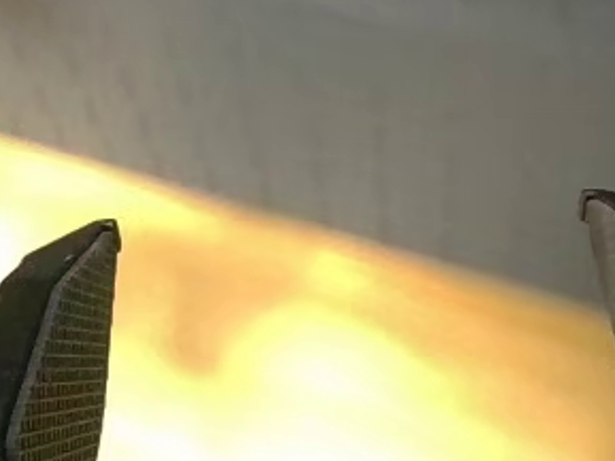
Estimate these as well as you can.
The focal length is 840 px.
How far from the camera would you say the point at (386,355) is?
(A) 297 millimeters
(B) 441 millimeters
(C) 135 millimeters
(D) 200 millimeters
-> (A)
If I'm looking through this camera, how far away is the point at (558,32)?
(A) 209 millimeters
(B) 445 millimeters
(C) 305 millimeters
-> (A)
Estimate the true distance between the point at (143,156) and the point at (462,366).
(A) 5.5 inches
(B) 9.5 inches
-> (A)
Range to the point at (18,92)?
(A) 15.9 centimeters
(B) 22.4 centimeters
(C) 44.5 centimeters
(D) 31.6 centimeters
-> (D)
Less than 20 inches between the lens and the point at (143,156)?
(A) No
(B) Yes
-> (B)
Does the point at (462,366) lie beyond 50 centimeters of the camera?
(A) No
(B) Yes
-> (A)
